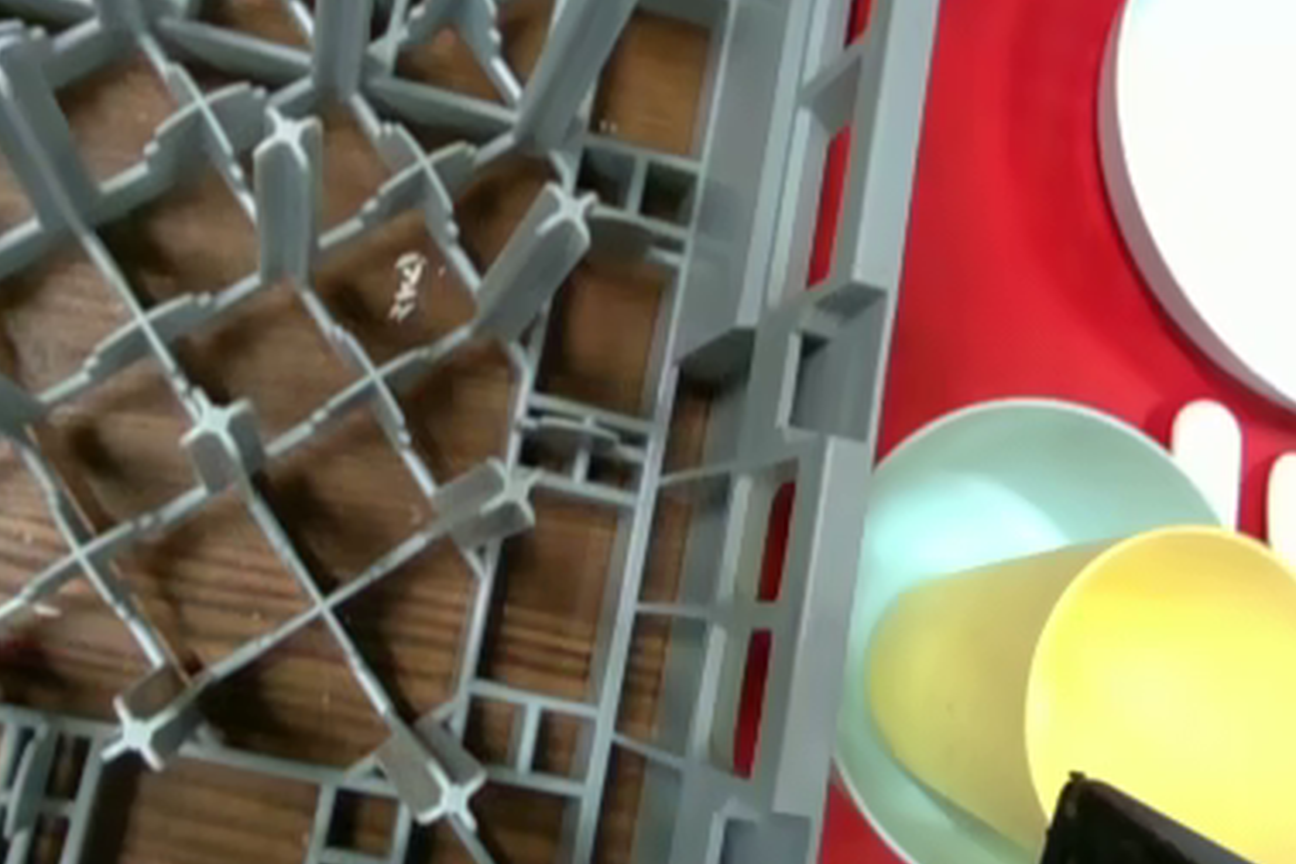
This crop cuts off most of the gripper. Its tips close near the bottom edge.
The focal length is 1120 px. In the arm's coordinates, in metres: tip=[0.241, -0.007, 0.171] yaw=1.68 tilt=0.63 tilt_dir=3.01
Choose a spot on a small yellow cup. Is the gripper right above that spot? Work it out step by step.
Small yellow cup: pixel (1136, 663)
Where the gripper would land: (376, 698)
Offset right in the image ≈ 0.163 m
Offset up in the image ≈ 0.010 m
Image right, in the arm's axes = (cos(yaw), sin(yaw)) = (cos(1.68), sin(1.68)) = (-0.109, 0.994)
Image up, in the arm's axes = (-sin(yaw), cos(yaw)) = (-0.994, -0.109)
Move = offset right × image right + offset up × image up = 0.163 × (-0.109, 0.994) + 0.010 × (-0.994, -0.109) = (-0.028, 0.161) m
New position = tip + move = (0.241, -0.007) + (-0.028, 0.161) = (0.213, 0.154) m
Length of the move = √((-0.028)² + 0.161²) = 0.163 m
Lined up (within 0.02 m)? 0.163 ≥ 0.02, so no
